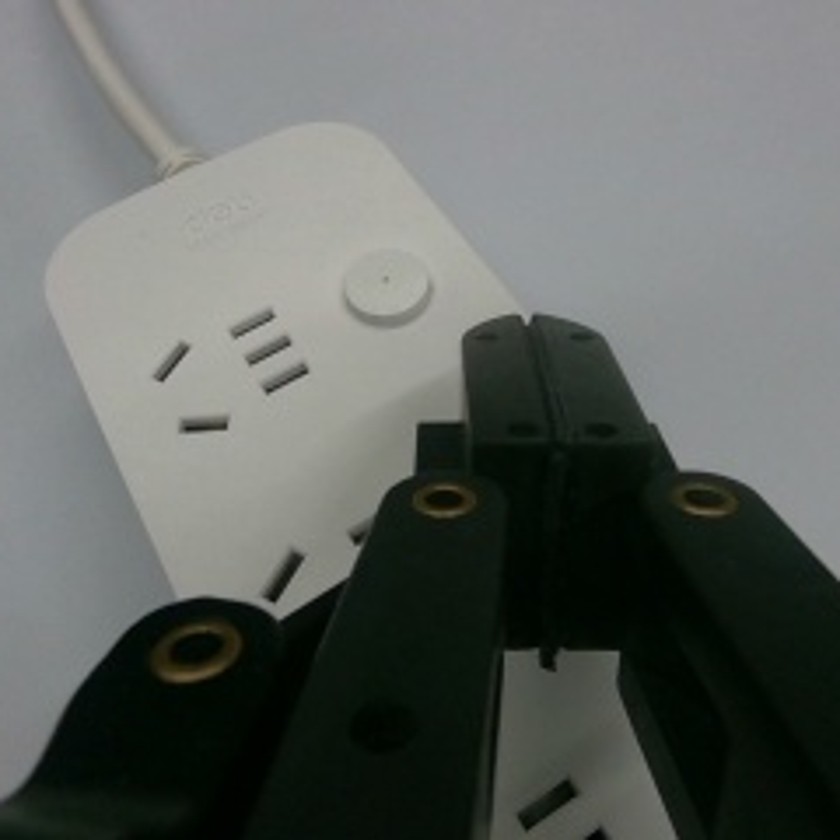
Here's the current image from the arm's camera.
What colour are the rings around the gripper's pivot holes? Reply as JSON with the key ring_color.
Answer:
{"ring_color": "brass"}
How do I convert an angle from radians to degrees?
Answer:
Multiply the radians by 180 and divide by pi.
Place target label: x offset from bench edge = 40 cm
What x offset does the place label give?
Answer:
40 cm
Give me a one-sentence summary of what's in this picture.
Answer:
A black robot gripper is over a white power strip with a cable, lying on a plain pale grey surface.
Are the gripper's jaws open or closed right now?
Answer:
Closed together
